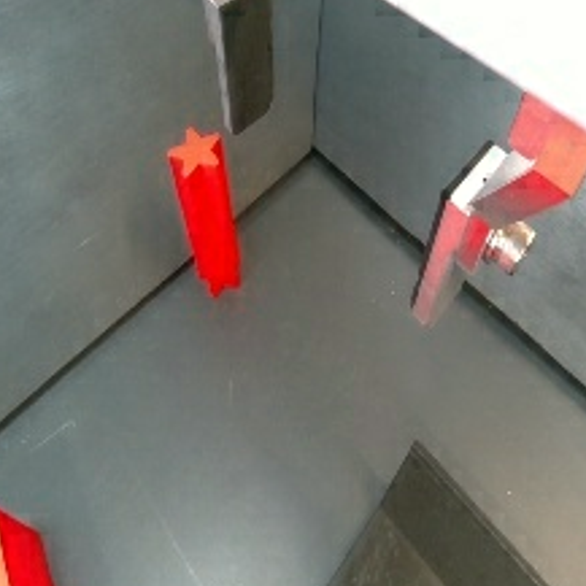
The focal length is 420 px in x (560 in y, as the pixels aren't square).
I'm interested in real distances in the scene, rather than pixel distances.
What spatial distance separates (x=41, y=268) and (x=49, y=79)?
0.100 metres

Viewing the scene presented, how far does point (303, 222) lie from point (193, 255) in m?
0.102

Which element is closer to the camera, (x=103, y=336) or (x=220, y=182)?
(x=220, y=182)

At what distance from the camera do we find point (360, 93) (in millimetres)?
379

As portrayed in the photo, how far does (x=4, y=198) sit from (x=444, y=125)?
1.076 feet

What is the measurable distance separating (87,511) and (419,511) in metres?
0.209

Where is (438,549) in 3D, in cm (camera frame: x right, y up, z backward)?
(8.5, -11.2, -24.5)

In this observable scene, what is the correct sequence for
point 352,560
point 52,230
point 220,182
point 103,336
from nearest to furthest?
point 352,560 < point 220,182 < point 52,230 < point 103,336

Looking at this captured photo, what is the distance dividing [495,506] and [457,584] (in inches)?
2.05

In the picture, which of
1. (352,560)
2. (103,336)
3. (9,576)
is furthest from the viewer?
(103,336)

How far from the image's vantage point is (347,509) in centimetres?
27.2

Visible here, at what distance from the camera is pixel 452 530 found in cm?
24.0

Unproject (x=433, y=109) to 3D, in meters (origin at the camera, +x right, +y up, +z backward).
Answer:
(0.116, 0.114, -0.342)

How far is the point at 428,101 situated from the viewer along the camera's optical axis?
345 millimetres

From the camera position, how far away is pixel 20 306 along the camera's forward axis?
0.296 meters

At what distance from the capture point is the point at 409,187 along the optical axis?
0.356 meters

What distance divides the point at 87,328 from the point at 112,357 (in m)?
0.024

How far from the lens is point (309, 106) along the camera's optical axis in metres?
0.402

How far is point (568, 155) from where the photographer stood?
8.3cm

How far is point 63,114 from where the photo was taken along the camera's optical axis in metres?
0.302

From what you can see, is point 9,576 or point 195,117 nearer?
point 9,576

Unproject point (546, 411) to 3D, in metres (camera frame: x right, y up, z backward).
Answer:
(0.180, -0.063, -0.296)
